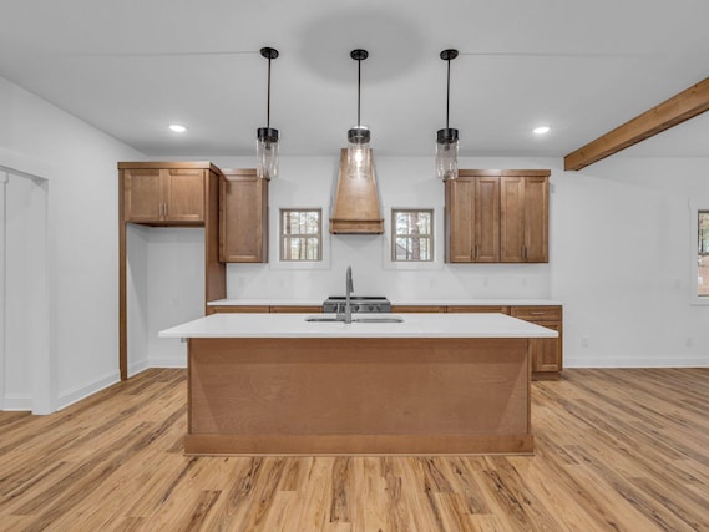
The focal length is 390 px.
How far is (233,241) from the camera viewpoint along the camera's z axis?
4.80 metres

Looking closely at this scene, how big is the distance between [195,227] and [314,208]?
153 cm

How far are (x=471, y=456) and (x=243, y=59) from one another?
3.16 meters

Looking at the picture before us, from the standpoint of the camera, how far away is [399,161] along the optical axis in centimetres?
515

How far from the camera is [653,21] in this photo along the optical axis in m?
2.32

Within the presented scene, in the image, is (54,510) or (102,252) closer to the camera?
(54,510)

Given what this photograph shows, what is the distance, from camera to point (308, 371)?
2.65 metres

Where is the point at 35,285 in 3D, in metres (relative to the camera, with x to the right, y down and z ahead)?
(-2.81, 0.17, 3.51)

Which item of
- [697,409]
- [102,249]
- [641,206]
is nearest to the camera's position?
[697,409]

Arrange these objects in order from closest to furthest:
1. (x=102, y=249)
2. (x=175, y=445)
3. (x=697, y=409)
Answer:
(x=175, y=445) → (x=697, y=409) → (x=102, y=249)

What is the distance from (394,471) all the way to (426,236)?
3280mm

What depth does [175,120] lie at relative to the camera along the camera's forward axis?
3932 mm

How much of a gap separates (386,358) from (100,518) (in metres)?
1.77

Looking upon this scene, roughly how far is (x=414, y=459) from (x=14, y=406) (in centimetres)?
356

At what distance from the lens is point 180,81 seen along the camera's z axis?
3.13m

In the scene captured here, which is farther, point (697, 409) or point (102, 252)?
point (102, 252)

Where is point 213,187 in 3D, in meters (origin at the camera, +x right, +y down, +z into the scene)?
(-1.64, -0.92, 4.62)

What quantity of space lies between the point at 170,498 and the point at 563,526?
6.78 feet

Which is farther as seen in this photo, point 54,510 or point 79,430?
point 79,430

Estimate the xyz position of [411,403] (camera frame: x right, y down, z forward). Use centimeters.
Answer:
(39, 92, 265)

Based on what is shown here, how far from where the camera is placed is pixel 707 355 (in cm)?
505

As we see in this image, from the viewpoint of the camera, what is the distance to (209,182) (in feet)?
14.7

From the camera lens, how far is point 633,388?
13.6 ft
